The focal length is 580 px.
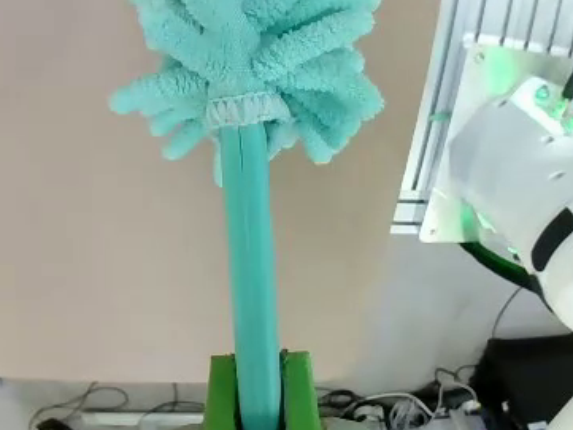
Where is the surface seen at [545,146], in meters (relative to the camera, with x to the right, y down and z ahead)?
(0.241, -0.063, 0.497)

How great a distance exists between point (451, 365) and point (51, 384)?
1401 mm

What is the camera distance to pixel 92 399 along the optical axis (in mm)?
1900

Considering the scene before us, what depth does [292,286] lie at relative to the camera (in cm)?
50.2

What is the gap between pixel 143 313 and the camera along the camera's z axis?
0.496 m

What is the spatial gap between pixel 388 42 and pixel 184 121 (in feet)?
0.951

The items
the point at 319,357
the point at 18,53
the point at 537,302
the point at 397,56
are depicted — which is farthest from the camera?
the point at 537,302

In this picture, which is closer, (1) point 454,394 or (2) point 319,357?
(2) point 319,357

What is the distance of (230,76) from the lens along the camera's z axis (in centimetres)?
11.4

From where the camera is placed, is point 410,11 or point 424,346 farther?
point 424,346

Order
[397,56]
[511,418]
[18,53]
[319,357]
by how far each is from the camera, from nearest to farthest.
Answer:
[18,53]
[397,56]
[319,357]
[511,418]

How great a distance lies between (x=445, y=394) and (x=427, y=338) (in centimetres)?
30.7

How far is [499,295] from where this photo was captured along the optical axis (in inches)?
68.74

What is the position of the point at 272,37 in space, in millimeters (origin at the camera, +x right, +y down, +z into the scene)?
(-2, -37, 117)

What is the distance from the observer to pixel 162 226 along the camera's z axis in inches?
17.56

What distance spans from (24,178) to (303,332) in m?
0.288

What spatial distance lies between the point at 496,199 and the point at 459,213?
0.111 metres

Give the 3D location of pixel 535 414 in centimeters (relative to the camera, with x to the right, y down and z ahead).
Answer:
(77.7, 60.3, 158.9)

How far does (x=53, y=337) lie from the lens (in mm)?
499

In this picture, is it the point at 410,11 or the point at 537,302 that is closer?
the point at 410,11

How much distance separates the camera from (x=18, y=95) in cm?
36.7

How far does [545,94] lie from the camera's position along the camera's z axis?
1.785 ft

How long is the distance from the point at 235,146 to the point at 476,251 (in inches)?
23.46
